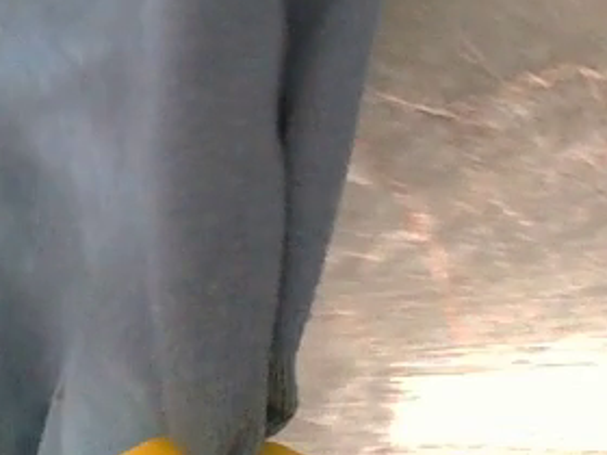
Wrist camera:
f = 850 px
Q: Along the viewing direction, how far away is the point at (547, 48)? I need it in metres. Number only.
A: 0.14
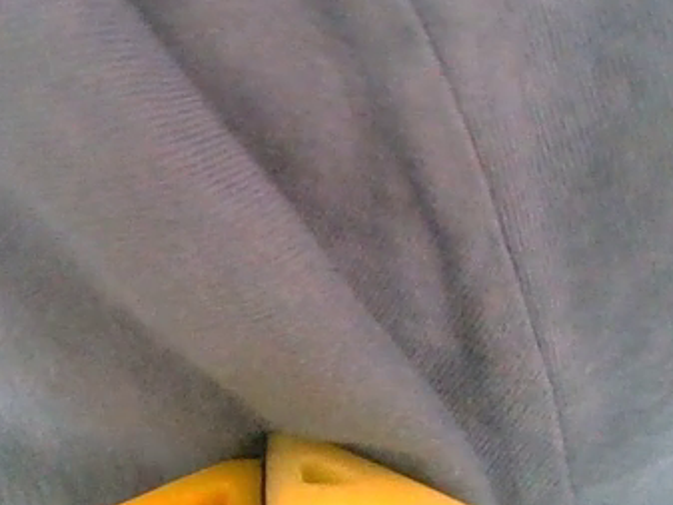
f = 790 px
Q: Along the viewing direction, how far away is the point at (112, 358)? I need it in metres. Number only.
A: 0.09
